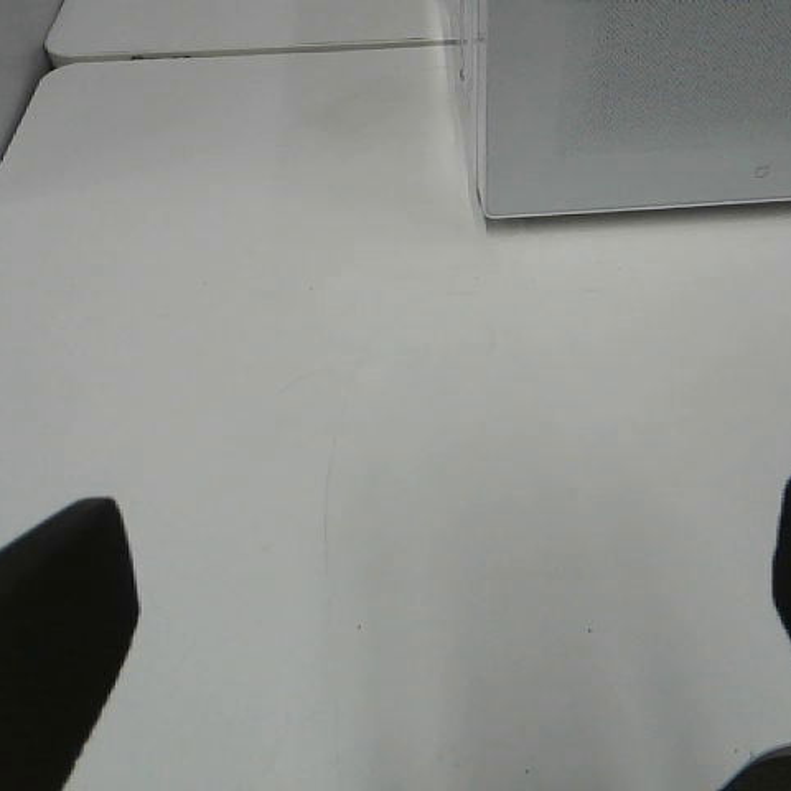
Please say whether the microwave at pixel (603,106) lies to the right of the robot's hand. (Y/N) Y
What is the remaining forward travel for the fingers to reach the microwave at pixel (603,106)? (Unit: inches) Around 15.2 inches to go.
